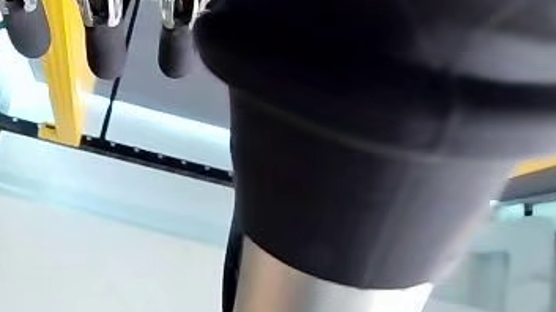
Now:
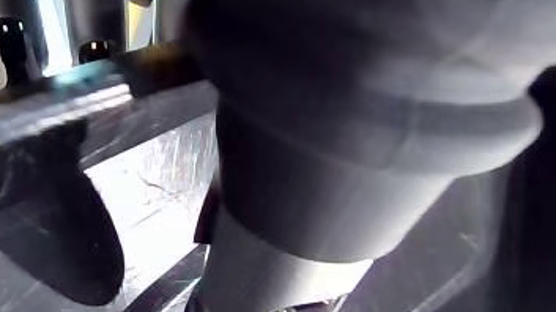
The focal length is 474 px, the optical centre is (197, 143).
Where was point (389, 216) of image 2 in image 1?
on the gripper
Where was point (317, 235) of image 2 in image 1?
on the gripper
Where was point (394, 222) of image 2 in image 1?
on the gripper
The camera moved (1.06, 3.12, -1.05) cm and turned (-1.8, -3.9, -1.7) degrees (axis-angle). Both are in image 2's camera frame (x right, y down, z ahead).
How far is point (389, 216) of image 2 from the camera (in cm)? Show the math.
Match in image 1: it moves with the camera, so can't triangulate
Depth by eye ~ 7.0 cm
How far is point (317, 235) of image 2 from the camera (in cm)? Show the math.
Match in image 1: it moves with the camera, so can't triangulate
Depth by eye ~ 7.4 cm
